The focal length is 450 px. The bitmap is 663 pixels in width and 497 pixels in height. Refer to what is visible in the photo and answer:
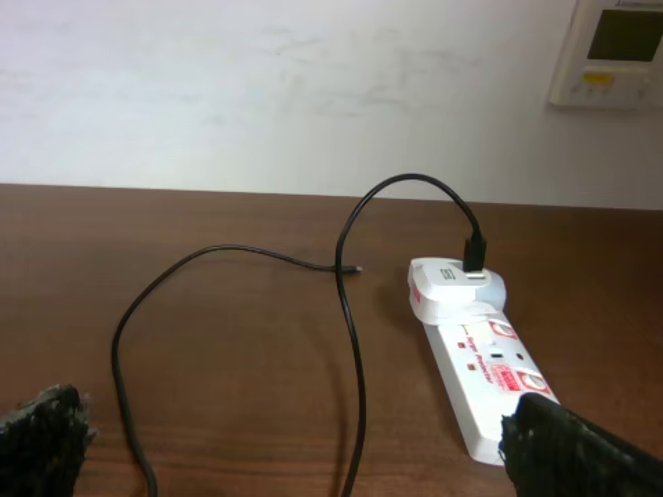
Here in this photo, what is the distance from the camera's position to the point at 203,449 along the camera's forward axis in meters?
0.273

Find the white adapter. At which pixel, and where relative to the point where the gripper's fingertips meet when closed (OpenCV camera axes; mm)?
(455, 287), offset (101, -4, 258)

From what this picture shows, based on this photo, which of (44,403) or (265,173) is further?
(265,173)

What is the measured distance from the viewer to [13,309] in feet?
1.211

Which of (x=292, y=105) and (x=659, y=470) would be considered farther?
(x=292, y=105)

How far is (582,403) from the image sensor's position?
0.335 metres

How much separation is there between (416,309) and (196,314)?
18.8cm

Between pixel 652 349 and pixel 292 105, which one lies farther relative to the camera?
pixel 292 105

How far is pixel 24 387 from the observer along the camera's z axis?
29.8cm

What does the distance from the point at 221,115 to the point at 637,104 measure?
1.759 ft

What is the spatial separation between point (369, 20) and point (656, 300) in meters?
0.434

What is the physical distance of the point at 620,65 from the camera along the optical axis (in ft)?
1.879

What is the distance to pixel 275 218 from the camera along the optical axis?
22.11 inches

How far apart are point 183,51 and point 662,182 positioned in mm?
679

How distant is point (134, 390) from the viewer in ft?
1.007

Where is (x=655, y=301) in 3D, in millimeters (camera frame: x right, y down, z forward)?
(321, 53, 465)

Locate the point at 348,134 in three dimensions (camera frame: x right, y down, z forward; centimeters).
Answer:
(2.2, -15.2, 59.9)

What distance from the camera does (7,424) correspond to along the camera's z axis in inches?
2.72

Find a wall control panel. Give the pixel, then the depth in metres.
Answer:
(630, 51), 0.565 metres
